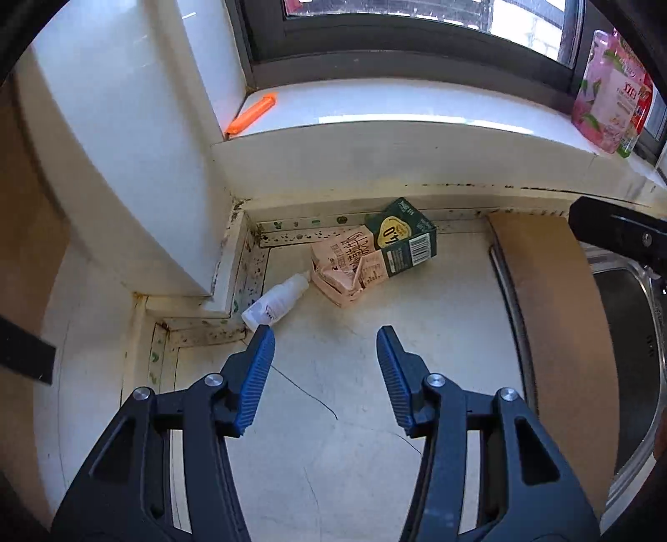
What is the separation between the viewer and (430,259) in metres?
0.259

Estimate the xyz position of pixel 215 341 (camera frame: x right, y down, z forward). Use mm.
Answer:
(-122, 77, 244)

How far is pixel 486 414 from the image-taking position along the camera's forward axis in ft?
0.207

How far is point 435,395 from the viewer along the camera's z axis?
7.2cm

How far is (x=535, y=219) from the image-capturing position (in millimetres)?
263

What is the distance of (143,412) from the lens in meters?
0.055

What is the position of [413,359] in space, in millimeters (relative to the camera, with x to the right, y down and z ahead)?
(32, 35, 91)

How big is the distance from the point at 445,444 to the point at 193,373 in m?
0.255

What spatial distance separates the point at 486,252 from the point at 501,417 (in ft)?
0.805

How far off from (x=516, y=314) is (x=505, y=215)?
133mm

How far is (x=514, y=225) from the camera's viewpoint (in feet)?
0.863

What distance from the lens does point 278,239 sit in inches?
11.70

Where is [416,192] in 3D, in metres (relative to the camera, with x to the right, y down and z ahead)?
(0.095, -0.084, 0.266)

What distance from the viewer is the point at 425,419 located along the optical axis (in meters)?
0.066

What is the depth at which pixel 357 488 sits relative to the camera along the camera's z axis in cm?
15.4
